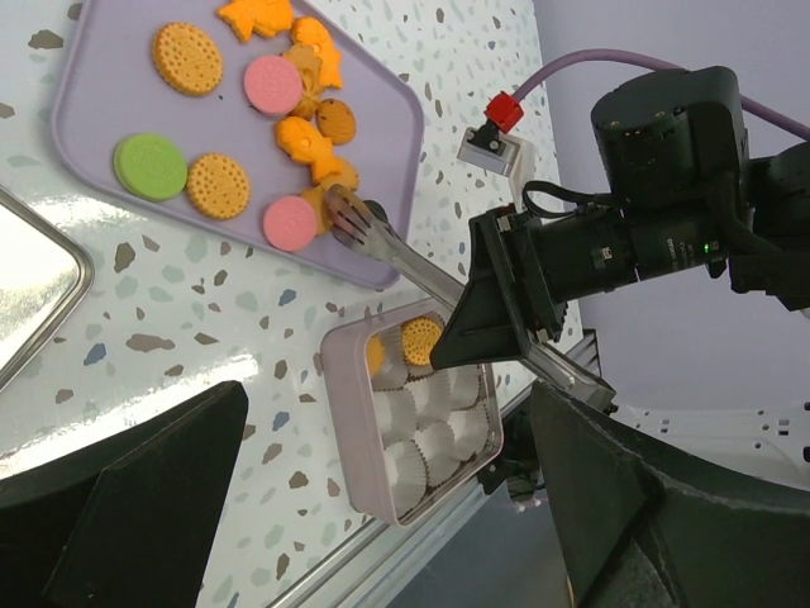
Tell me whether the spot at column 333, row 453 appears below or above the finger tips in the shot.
Below

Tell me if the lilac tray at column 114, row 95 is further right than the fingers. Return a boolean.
False

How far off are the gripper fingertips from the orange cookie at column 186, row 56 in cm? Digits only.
32.0

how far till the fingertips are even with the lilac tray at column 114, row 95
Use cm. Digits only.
23.7

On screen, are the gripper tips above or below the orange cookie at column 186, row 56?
Below

